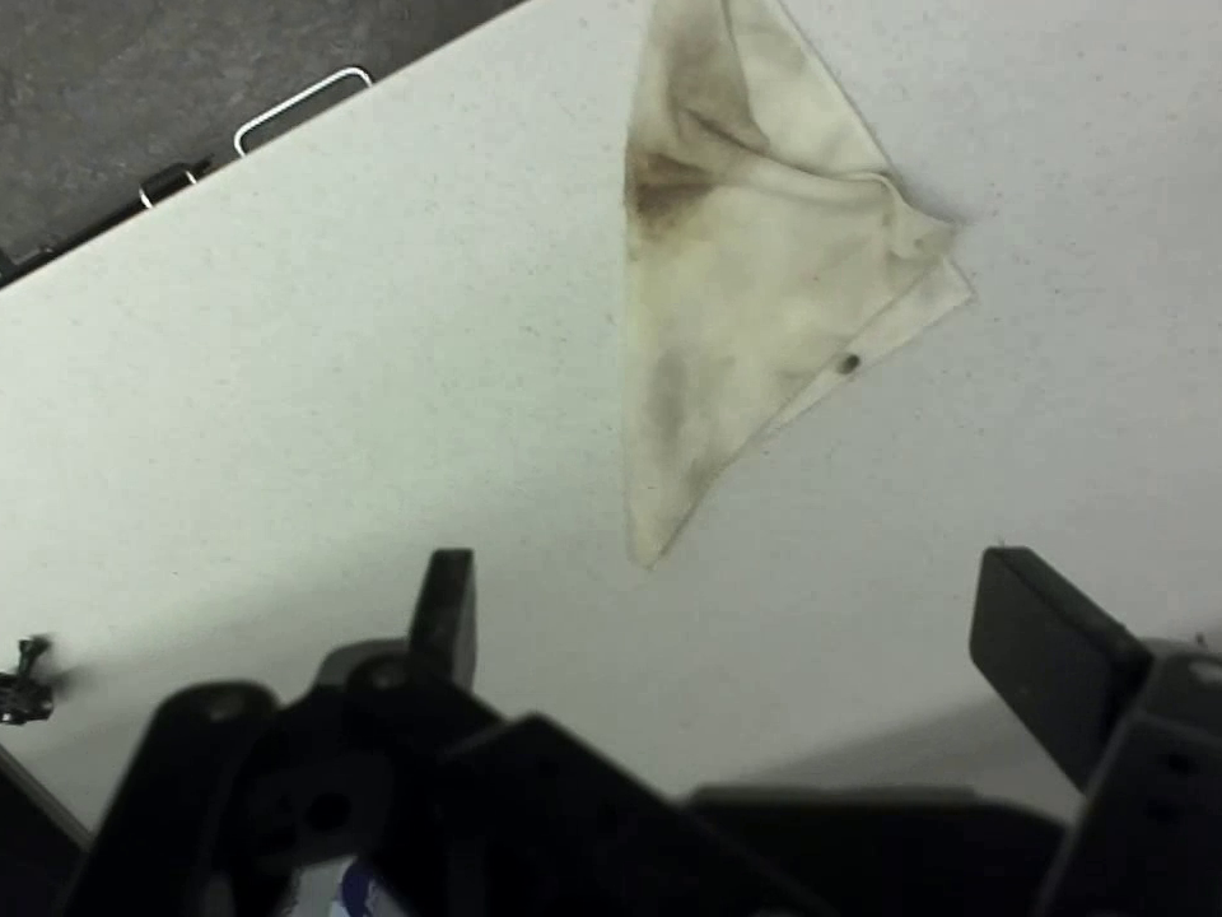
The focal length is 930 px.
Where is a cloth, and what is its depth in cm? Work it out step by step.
Location: (793, 275)
Opposite edges: (629, 282), (965, 282)
Apparent size = 965 - 629 = 336 px
Actual size ≈ 20.0 cm
Distance from the camera = focal length * actual size / apparent size = 930 * 20.0 / 336 = 55.4 cm
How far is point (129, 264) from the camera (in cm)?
58.1
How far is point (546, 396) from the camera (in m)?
0.61
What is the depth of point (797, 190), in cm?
53.3
